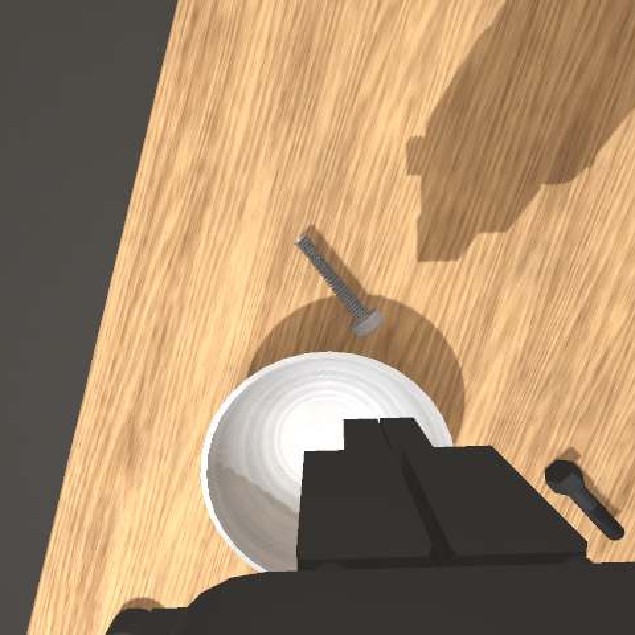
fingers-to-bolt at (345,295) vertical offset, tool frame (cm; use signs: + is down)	-4.4
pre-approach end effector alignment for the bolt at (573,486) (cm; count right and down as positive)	(+13.5, +7.1)
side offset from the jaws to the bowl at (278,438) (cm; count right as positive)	-4.5
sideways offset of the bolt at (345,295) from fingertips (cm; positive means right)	-0.3
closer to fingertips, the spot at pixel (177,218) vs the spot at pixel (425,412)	spot at pixel (425,412)
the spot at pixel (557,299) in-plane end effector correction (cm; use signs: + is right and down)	(+12.7, -4.1)
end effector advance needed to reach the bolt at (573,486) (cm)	10.8
